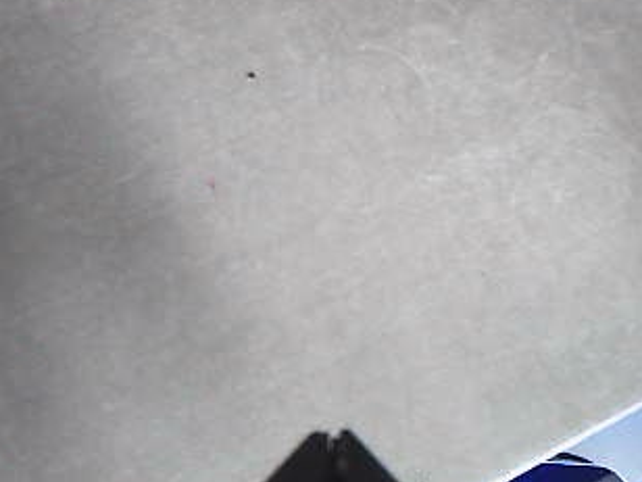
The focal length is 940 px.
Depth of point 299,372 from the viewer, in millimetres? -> Point 299,372 sits about 340 mm away.
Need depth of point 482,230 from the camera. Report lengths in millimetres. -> 369 mm from the camera.
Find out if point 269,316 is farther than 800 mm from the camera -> no
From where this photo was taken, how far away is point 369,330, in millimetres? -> Looks like 350 mm.
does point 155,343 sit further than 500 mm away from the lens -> no
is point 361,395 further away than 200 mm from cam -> yes
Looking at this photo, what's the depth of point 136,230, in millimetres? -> Its depth is about 345 mm.
